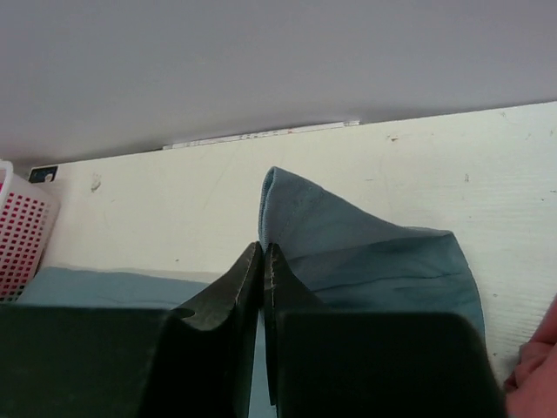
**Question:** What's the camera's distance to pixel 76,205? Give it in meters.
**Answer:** 0.62 m

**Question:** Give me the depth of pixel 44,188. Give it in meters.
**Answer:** 0.69 m

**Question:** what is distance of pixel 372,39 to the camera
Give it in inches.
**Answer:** 11 in

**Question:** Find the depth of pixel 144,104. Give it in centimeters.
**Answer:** 43 cm

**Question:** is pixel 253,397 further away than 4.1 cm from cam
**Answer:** yes

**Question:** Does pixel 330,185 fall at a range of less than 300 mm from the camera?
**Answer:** no

